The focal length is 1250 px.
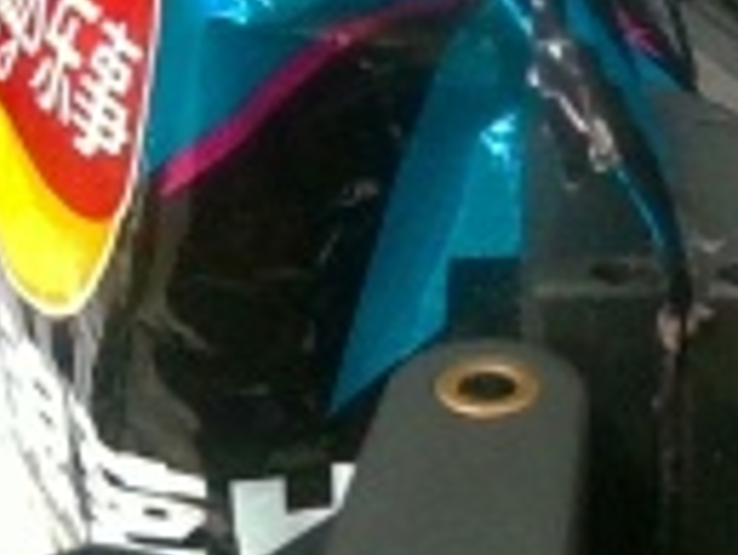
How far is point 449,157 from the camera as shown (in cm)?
9.9

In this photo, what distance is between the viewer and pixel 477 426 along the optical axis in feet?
0.234

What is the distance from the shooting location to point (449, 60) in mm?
97

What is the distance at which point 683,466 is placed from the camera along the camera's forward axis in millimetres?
82

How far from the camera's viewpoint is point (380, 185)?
0.102 metres

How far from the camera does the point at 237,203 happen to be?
10.3cm

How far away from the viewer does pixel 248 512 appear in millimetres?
119

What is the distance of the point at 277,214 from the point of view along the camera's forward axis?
104mm

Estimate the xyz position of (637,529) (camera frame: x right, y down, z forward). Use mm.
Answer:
(18, 17, 84)

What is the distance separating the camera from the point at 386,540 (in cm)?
6.3
